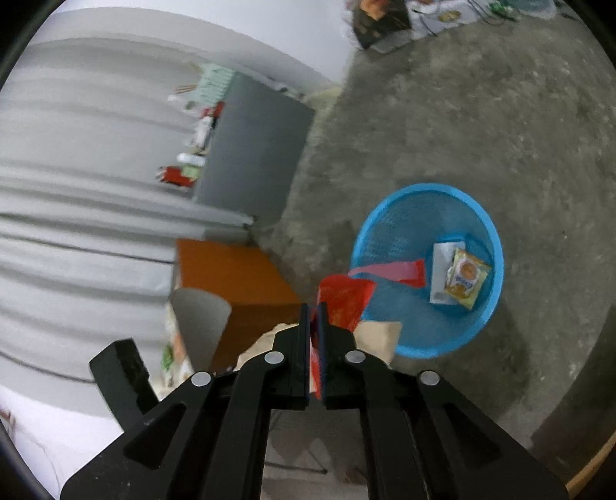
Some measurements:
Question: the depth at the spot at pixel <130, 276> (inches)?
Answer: Its depth is about 34.4 inches.

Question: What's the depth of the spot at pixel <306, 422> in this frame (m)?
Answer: Its depth is about 0.652 meters.

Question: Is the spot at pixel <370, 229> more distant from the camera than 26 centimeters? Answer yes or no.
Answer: Yes

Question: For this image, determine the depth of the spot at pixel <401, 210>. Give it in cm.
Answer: Roughly 38.3 centimeters from the viewpoint.

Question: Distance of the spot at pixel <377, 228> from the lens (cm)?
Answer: That's 39.9 centimeters.

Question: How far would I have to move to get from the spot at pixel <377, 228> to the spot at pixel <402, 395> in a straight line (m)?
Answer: Somewhere around 0.358 meters.

